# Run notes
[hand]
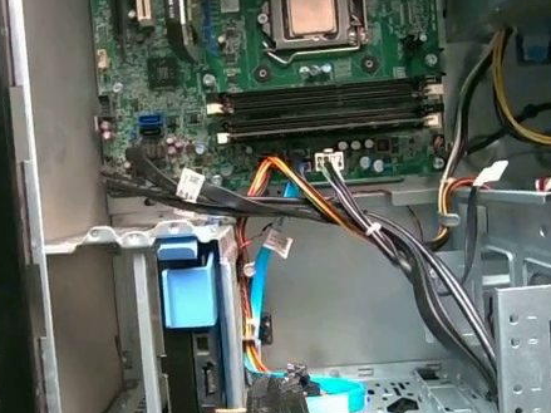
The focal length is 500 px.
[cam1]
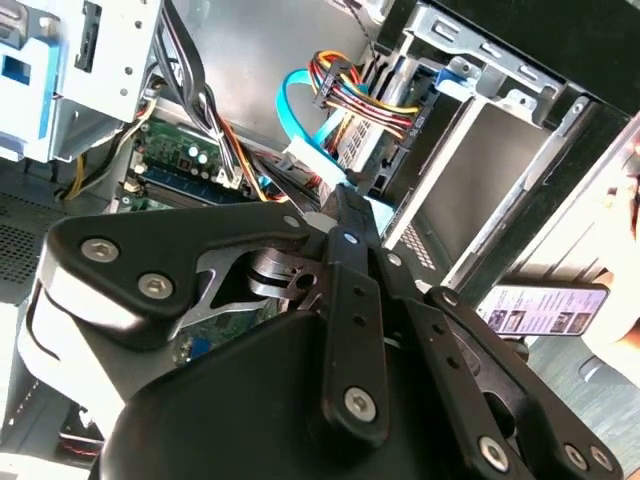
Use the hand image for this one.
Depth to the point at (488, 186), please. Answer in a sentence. Seen from the camera, the point at (488, 186) lies at a depth of 291 millimetres.
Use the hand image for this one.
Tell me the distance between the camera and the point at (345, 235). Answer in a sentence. The distance between the lens and the point at (345, 235) is 378 millimetres.
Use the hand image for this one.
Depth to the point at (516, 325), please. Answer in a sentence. Looking through the camera, the point at (516, 325) is about 213 millimetres away.
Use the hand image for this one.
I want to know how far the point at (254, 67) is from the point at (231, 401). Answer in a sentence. The distance separating the point at (254, 67) and the point at (231, 401) is roughly 226 millimetres.
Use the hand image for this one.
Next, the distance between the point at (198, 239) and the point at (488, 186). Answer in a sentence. The distance from the point at (198, 239) to the point at (488, 186) is 174 millimetres.
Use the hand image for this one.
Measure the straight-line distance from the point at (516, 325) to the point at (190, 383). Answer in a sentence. Taking depth into account, the point at (516, 325) and the point at (190, 383) are 144 millimetres apart.
